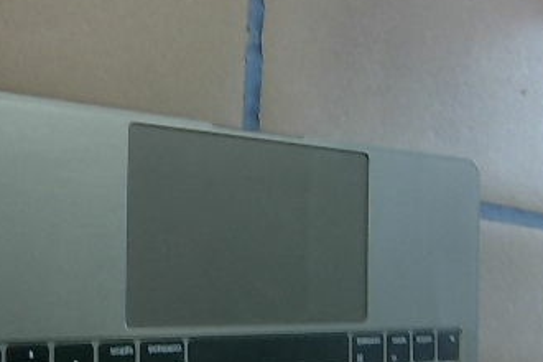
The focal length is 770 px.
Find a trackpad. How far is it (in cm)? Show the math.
Position in the image: (249, 224)
Edges: (247, 137), (247, 324)
Size in the image = 324 - 137 = 187 px
Actual size: about 8.5 cm
Depth = focal length * actual size / size in the image = 770 * 8.5 / 187 = 35.0 cm
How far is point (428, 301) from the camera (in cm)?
40.8
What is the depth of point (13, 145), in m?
0.291
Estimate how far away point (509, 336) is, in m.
0.455
